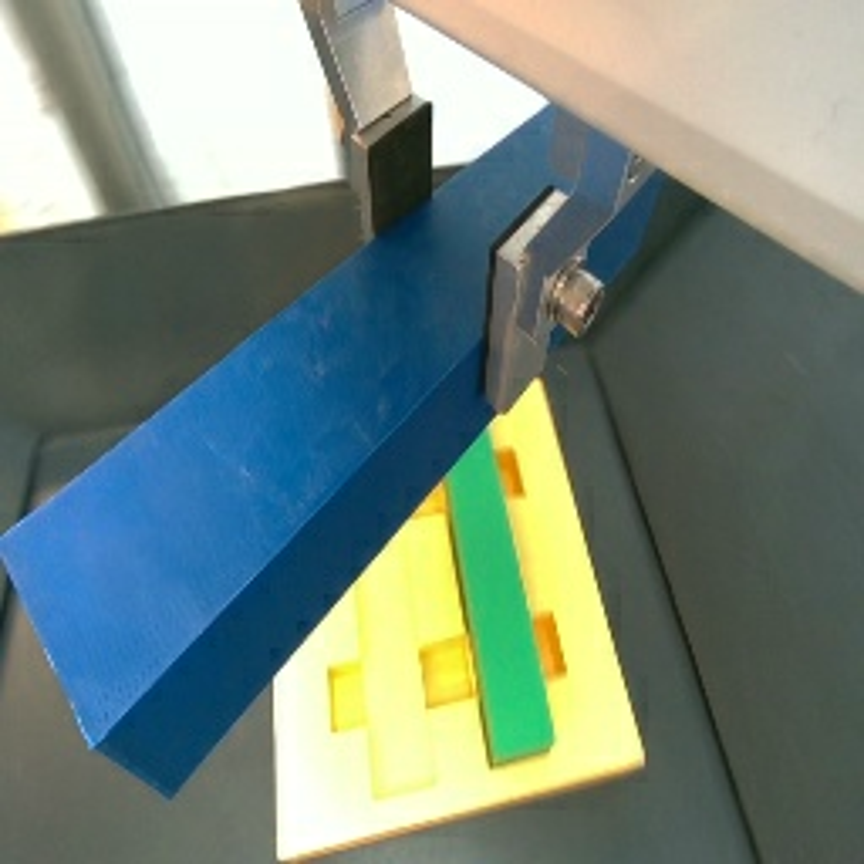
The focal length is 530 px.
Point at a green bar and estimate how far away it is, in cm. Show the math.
Position in the image: (514, 703)
Edge pixels: (463, 604), (523, 595)
Size in the image = √((523 - 463)² + (604 - 595)²) = 61 px
Real size ≈ 4.0 cm
Depth = focal length × real size / size in the image = 530 × 4.0 / 61 = 34.8 cm
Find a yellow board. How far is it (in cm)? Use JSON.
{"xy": [359, 757], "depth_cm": 32.9}
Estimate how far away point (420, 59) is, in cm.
51.5
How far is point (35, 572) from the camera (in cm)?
10.3
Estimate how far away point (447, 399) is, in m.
0.14
